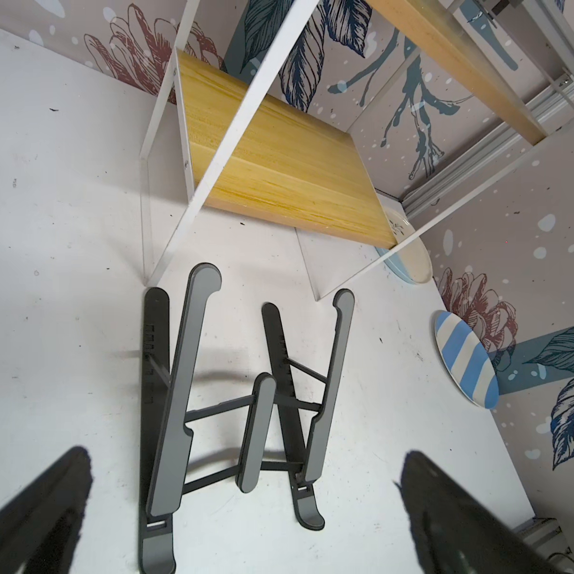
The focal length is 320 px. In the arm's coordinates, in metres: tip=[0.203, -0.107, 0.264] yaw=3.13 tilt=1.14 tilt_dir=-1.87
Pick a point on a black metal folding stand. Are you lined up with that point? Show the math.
Black metal folding stand: at (167, 437)
Spot straight below the gripper: (96, 495)
Error right in the image ≈ 0.036 m
Error up in the image ≈ 0.036 m
Image right, in the arm's axes = (cos(yaw), sin(yaw)) = (cos(3.13), sin(3.13)) = (-1.000, 0.012)
Image up, in the arm's axes = (-sin(yaw), cos(yaw)) = (-0.012, -1.000)
Move = error right · image right + error up · image up = 0.036 · (-1.000, 0.012) + 0.036 · (-0.012, -1.000) = (-0.036, -0.036) m
New position = tip + move = (0.203, -0.107) + (-0.036, -0.036) = (0.167, -0.143) m
Length of the move = √((-0.036)² + (-0.036)²) = 0.051 m
Lined up (within 0.02 m)? 0.051 ≥ 0.02, so no
